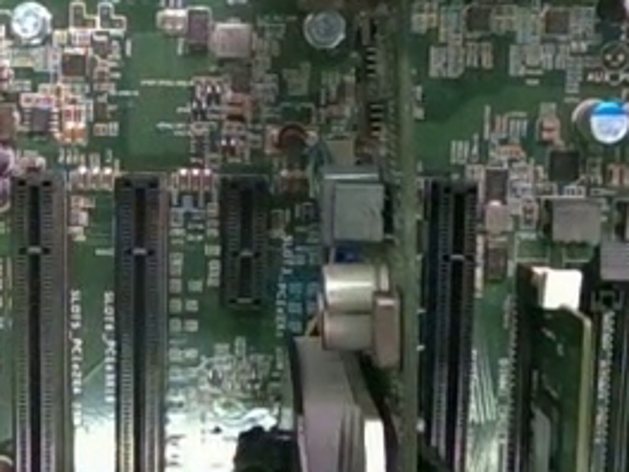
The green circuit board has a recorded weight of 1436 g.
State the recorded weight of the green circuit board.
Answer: 1436 g
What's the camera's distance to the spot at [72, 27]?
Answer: 0.183 meters.
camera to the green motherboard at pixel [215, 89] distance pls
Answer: 0.186 meters.
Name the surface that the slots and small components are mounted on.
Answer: a green circuit board
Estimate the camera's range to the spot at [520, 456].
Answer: 0.196 meters.
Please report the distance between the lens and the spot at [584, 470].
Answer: 0.188 meters.
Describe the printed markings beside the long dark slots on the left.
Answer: Small white lettering runs vertically alongside the slots.
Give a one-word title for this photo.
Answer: Electronics
